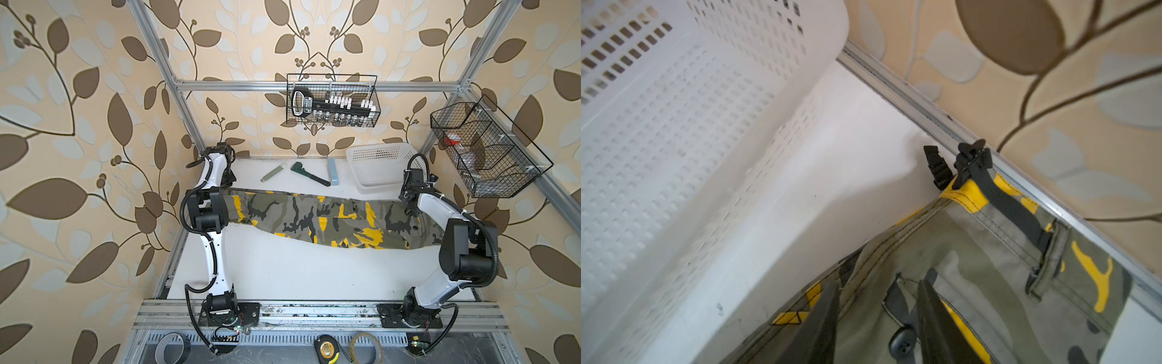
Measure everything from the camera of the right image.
Q: Work out how much the end effector should move sideways and vertically to point at the white basket at (676, 125).
A: left by 8.3 in; up by 1.4 in
Q: Guess how far the white basket at (676, 125) is from the lens.
A: 8.4 in
